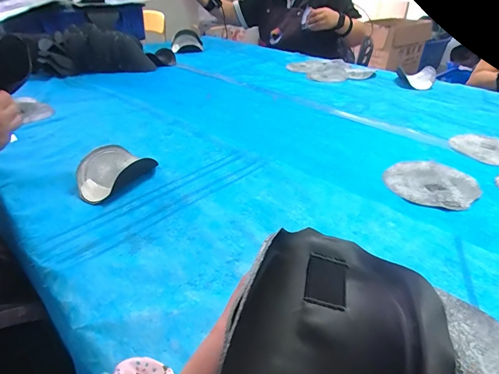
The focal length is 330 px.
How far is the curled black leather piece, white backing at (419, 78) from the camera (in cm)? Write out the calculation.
Edges: (397, 76), (436, 74)
Actual size ≈ 12.5 cm
Size in pixels = sqrt((436 - 397)^2 + (76 - 74)^2) = 39 px
Depth = focal length * actual size / size in pixels = 330 * 12.5 / 39 = 105.8 cm
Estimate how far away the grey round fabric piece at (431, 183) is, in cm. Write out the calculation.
Edges: (382, 176), (481, 192)
Actual size ≈ 17.7 cm
Size in pixels = sqrt((481 - 382)^2 + (192 - 176)^2) = 100 px
Depth = focal length * actual size / size in pixels = 330 * 17.7 / 100 = 58.4 cm
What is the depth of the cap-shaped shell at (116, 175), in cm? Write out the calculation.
Edges: (83, 201), (151, 158)
Actual size ≈ 15.1 cm
Size in pixels = sqrt((151 - 83)^2 + (201 - 158)^2) = 80 px
Depth = focal length * actual size / size in pixels = 330 * 15.1 / 80 = 62.3 cm
